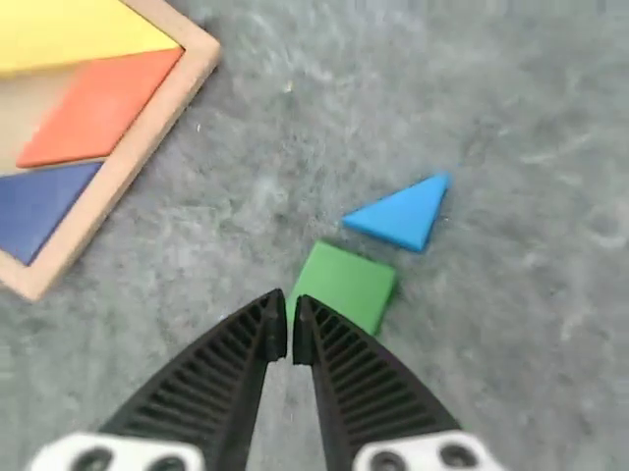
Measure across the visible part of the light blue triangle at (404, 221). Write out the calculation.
Actual span ≈ 2.5 cm
Endpoints: (393, 195), (418, 251)
Span in the image = √((418 - 393)² + (251 - 195)²) = 61 px
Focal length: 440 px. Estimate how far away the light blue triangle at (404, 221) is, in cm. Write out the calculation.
Distance = focal length × actual span / span in the image = 440 × 2.5 / 61 = 18.0 cm
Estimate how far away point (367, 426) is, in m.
0.08
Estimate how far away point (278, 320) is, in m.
0.12
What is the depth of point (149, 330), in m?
0.18
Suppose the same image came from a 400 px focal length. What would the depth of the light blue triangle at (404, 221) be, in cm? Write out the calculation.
Distance = focal length × actual span / span in the image = 400 × 2.5 / 61 = 16.4 cm
